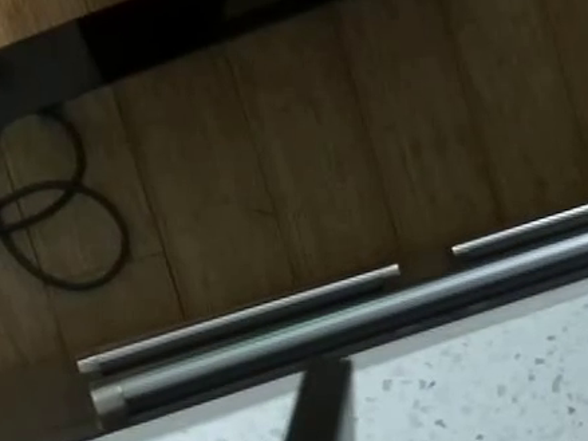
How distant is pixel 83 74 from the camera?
1.101 m

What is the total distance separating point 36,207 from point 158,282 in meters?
0.157

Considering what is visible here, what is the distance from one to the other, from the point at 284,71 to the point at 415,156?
0.610 feet

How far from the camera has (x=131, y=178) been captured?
1.171m

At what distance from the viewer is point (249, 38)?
3.896 feet

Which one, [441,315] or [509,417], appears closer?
[509,417]

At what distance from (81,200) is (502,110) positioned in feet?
1.692

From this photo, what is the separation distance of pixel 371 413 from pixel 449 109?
0.958 metres

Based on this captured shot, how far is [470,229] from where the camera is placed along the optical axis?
1.207m

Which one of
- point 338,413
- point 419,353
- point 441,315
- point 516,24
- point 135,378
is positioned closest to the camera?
point 338,413

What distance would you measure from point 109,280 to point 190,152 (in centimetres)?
17.6

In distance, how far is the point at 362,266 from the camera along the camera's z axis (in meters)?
1.195

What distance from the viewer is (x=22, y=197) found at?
3.813 ft

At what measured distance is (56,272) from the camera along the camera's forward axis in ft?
3.821

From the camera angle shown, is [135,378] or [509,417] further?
[135,378]

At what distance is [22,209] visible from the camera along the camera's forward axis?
116.2 cm

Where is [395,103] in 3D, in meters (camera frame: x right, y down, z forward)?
(0.125, -0.141, 1.204)

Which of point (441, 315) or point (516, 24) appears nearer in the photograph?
point (441, 315)

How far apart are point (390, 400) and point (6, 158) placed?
3.098 ft

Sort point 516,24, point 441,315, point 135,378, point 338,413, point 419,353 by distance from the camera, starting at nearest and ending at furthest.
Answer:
point 338,413
point 419,353
point 441,315
point 135,378
point 516,24

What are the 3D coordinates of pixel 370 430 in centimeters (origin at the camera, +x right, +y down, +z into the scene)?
(2.3, 6.3, 28.8)

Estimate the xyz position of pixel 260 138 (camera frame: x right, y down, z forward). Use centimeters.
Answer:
(-3.7, -9.5, 118.6)

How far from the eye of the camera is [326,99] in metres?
1.195
